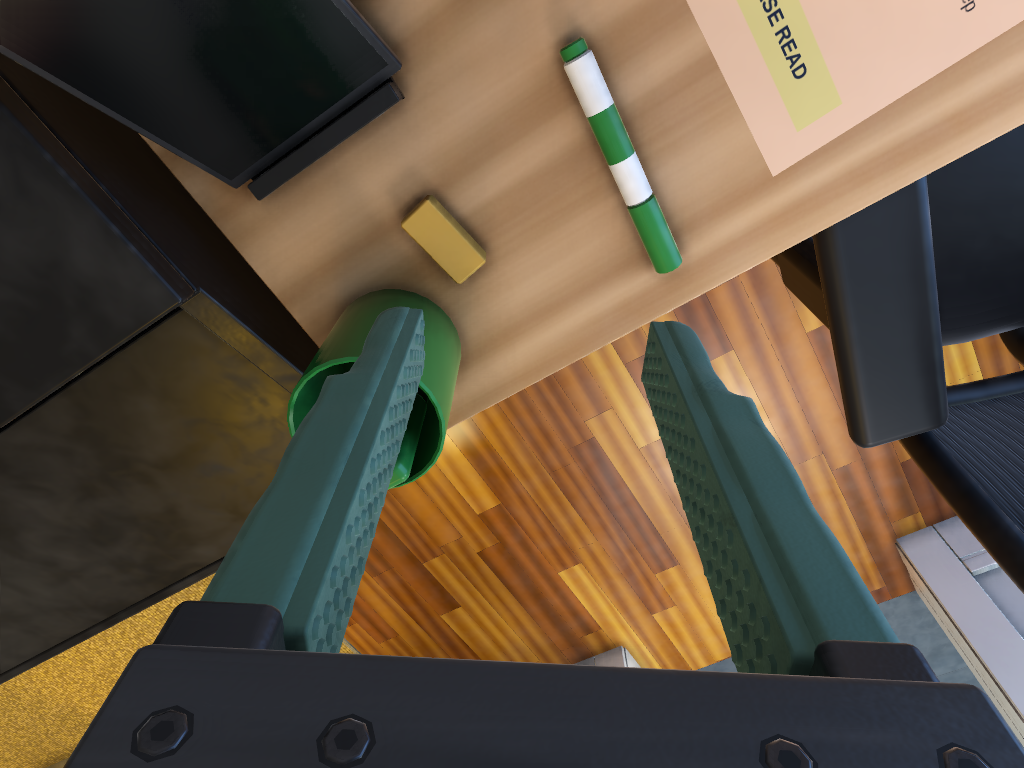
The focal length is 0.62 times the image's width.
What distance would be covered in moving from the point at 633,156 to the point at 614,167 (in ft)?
0.038

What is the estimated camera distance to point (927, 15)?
1.081ft

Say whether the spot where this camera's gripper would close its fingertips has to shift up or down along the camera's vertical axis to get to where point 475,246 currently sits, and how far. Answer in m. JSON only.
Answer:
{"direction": "up", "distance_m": 0.071}

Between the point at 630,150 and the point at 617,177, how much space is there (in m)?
0.016

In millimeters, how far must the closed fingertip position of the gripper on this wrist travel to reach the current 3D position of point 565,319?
250

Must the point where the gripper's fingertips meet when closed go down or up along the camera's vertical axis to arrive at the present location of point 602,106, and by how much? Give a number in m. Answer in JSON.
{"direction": "up", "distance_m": 0.135}

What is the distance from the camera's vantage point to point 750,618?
8.8 cm

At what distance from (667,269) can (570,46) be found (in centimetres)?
13.2

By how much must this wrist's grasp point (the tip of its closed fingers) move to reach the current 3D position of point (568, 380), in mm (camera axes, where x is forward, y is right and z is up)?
(1121, 106, -3)

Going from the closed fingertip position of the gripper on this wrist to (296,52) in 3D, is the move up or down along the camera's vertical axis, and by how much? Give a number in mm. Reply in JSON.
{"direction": "up", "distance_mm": 146}

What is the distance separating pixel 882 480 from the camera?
1393mm

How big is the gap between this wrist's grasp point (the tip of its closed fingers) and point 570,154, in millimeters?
232

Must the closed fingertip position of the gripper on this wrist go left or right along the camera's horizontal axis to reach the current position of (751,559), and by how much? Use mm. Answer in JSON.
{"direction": "right", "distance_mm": 28}

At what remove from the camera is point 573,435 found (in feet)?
4.434

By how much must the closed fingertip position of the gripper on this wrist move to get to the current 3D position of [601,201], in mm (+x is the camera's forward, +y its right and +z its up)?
(210, 46, 96)

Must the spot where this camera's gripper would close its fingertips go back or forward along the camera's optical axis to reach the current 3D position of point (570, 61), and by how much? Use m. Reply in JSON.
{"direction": "forward", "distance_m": 0.163}

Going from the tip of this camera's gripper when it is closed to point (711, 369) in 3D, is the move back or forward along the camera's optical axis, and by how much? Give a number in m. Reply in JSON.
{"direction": "back", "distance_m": 0.025}

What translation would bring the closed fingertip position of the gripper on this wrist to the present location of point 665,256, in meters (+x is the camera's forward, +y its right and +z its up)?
(0.208, 0.083, 0.064)

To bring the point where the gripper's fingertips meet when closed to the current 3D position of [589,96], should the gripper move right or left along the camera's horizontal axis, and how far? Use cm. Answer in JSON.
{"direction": "right", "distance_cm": 3.4}

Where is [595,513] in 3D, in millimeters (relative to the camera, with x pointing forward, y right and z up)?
(1451, 187, -290)
